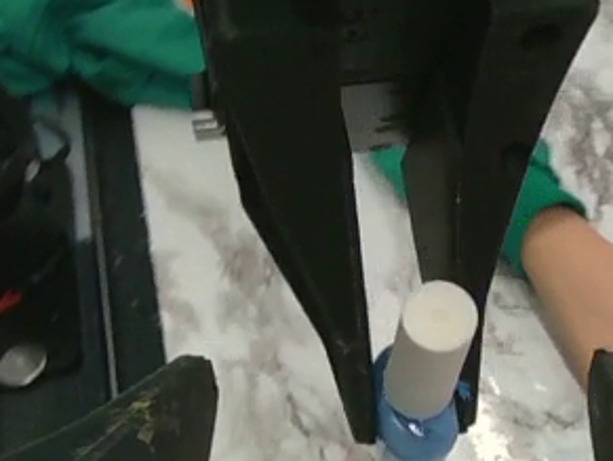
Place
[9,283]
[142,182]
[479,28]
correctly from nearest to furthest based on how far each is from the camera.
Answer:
1. [479,28]
2. [9,283]
3. [142,182]

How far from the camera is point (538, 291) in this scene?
18.16 inches

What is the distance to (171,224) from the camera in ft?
1.955

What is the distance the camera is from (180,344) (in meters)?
0.526

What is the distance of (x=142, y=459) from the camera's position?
0.119m

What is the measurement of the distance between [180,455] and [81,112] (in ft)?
1.996

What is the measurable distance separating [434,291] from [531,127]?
4.0 cm

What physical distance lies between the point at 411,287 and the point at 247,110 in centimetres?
37.1

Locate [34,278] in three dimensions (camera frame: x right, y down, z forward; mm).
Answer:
(-176, 32, 573)

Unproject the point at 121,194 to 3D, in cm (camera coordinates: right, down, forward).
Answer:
(-13.3, -2.6, 63.3)

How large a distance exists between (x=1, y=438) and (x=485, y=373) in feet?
0.934

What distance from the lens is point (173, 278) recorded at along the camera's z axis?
1.844ft

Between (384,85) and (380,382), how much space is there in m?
0.072

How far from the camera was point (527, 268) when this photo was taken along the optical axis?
46.4cm

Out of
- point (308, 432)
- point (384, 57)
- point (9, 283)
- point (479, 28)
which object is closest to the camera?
point (479, 28)

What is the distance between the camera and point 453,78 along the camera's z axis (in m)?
0.168

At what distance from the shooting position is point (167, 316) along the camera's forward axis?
0.542m

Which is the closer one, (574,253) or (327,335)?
(327,335)

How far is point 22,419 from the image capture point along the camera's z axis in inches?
20.23

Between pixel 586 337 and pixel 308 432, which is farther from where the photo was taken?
pixel 308 432

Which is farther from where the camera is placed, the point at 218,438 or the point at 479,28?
the point at 218,438

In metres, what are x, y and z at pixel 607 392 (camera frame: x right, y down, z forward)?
(0.046, 0.025, 0.122)

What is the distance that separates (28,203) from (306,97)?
44.0cm
